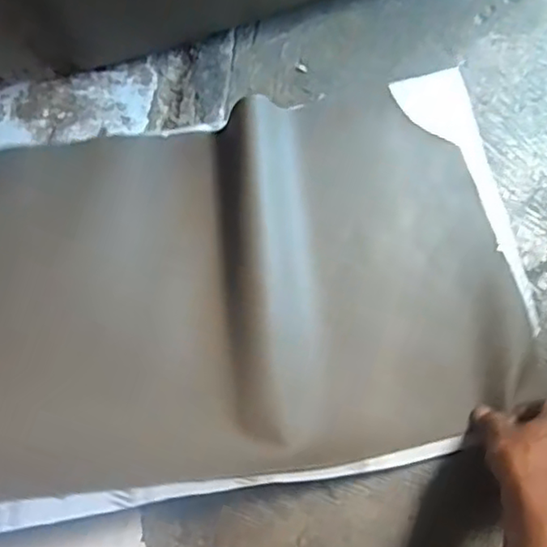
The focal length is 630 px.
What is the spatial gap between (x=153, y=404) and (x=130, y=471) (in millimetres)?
69

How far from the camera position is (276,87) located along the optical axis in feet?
2.426

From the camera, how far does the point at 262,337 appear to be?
2.026 feet

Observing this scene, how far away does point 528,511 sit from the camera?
17.95 inches

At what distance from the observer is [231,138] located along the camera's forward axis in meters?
0.691

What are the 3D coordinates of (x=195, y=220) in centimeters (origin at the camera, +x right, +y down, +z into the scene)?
(-8.2, -5.1, 66.8)

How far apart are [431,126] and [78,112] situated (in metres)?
0.384

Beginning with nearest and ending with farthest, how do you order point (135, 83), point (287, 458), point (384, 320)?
point (287, 458) < point (384, 320) < point (135, 83)

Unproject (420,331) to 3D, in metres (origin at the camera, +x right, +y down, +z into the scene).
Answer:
(0.148, 0.061, 0.637)

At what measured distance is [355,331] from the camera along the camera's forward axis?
2.045 ft

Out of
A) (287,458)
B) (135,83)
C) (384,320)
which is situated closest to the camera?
(287,458)

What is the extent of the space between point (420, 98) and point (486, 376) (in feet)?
1.039

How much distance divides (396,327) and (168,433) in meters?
0.252

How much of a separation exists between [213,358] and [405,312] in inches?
7.85

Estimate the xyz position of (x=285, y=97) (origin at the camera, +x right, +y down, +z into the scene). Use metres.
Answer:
(0.012, -0.190, 0.736)

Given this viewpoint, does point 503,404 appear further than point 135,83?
No

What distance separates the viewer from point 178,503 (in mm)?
579

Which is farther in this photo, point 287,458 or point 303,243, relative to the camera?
point 303,243

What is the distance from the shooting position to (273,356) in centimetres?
61.1

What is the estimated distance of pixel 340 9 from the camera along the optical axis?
2.538 feet

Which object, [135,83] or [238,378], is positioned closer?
[238,378]

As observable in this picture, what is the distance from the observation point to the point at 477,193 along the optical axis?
0.698m

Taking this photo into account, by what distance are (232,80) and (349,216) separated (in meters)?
0.209
